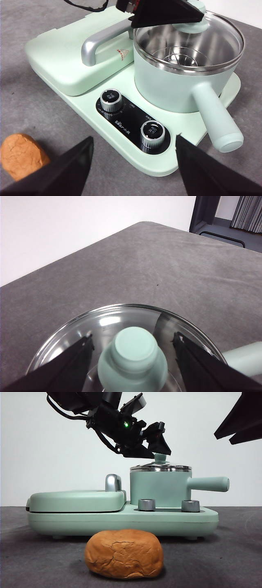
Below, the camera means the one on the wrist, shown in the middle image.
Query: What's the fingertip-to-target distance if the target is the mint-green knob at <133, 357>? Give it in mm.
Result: 14 mm.
